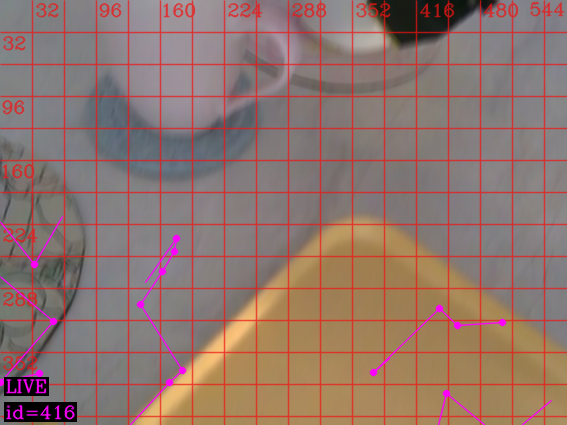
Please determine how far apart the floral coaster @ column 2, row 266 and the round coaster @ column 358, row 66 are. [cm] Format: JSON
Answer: {"result_cm": 26.2}
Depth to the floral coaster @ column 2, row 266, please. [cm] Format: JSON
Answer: {"result_cm": 26.9}
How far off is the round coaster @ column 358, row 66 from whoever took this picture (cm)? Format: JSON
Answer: {"result_cm": 38.1}
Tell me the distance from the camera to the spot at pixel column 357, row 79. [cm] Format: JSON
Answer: {"result_cm": 37.3}
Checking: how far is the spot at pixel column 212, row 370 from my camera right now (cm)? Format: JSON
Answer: {"result_cm": 24.6}
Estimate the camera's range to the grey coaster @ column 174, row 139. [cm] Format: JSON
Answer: {"result_cm": 32.1}
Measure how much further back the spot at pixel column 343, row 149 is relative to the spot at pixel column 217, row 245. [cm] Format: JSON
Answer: {"result_cm": 4.8}
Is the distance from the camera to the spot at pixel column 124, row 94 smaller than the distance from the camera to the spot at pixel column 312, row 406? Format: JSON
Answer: {"result": false}
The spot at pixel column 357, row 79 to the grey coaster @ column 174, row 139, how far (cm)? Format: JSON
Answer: {"result_cm": 13.9}
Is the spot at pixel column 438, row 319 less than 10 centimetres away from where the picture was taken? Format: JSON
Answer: {"result": false}
